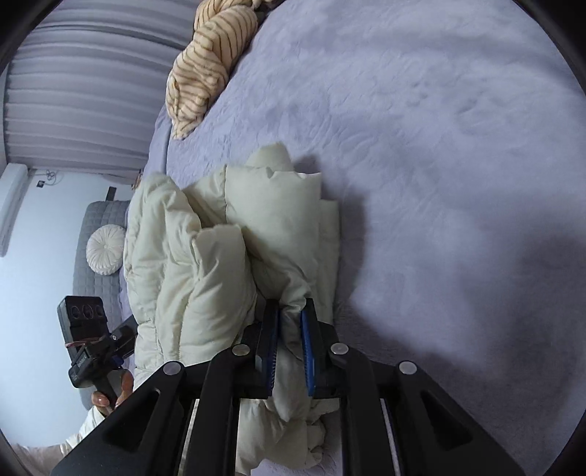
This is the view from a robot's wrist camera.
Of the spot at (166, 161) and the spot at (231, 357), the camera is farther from the spot at (166, 161).
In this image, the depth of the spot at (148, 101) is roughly 49 inches.
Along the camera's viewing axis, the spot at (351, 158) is 6 inches out.
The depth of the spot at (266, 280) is 5 inches.
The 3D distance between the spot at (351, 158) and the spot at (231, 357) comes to 6 inches.
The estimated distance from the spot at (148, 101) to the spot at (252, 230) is 76 inches.
